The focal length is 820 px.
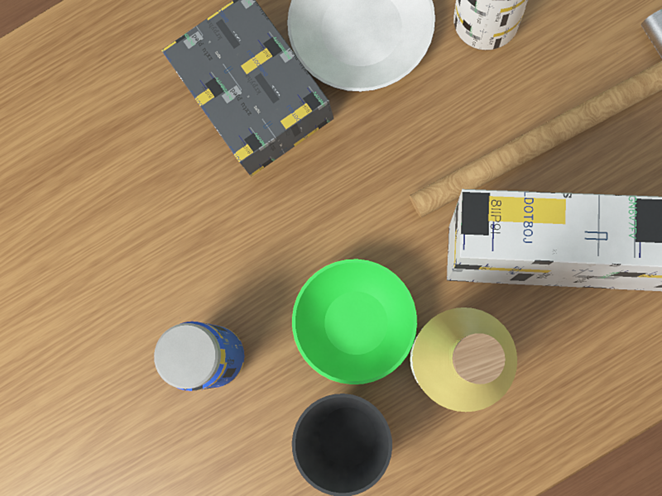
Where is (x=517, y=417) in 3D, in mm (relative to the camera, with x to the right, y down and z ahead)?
(176, 160, 771)

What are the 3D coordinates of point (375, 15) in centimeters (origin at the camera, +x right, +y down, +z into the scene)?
(4.5, -23.7, 83.3)

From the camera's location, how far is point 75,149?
0.845 metres

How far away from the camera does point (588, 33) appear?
2.676 feet

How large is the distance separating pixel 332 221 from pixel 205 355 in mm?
199

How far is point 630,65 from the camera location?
808 mm

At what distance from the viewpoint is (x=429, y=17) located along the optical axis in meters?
0.811

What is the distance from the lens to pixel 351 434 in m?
0.778

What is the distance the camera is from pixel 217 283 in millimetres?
813

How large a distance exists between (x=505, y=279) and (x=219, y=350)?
268 mm

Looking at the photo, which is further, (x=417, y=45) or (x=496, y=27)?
(x=417, y=45)

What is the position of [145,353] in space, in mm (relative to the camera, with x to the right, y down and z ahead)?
(-184, 104, 809)

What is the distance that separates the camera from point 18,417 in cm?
81.1

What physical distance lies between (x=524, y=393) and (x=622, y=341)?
0.105m

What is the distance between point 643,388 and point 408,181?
296 millimetres

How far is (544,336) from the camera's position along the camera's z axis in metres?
0.779

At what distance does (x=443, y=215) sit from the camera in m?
0.803

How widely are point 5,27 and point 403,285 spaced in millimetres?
1182

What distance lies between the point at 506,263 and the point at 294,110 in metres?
0.259
